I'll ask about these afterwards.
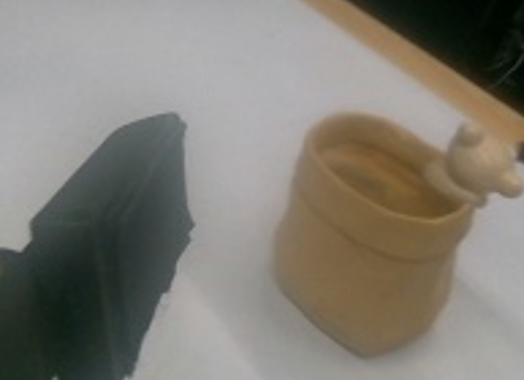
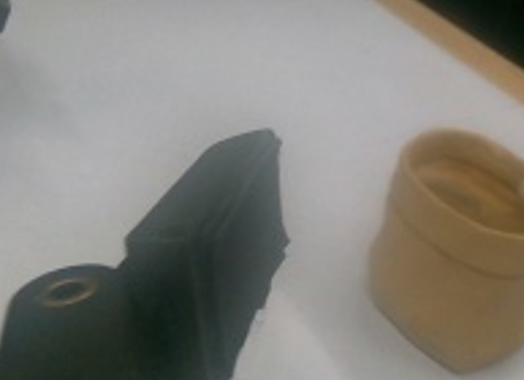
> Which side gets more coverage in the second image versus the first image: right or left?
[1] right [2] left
[2]
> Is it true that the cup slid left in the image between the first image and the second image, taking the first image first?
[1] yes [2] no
[2]
